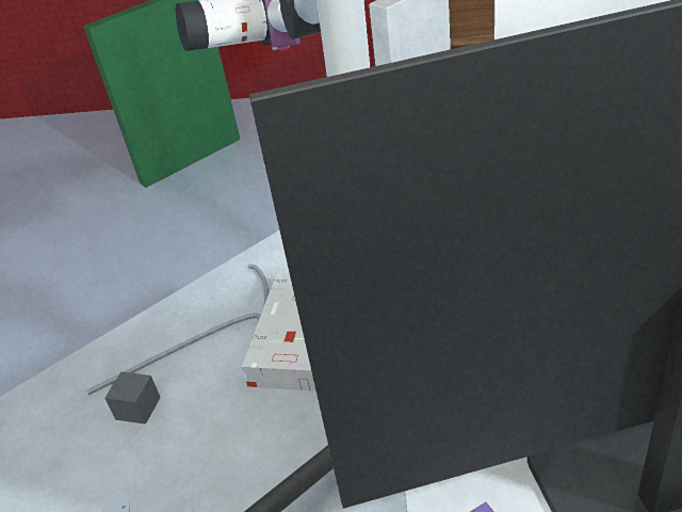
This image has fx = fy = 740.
Q: In this image, which is closer: the bottle at 221,22 or the cube at 132,397?
A: cube
Q: The bottle at 221,22 to the spot at pixel 212,56, how far? Answer in mm. Roughly is fine. Leave out the unit.
A: 1488
Q: For the spot at pixel 579,334 and the spot at pixel 212,56, whose distance to the camera is larger?
A: spot at pixel 212,56
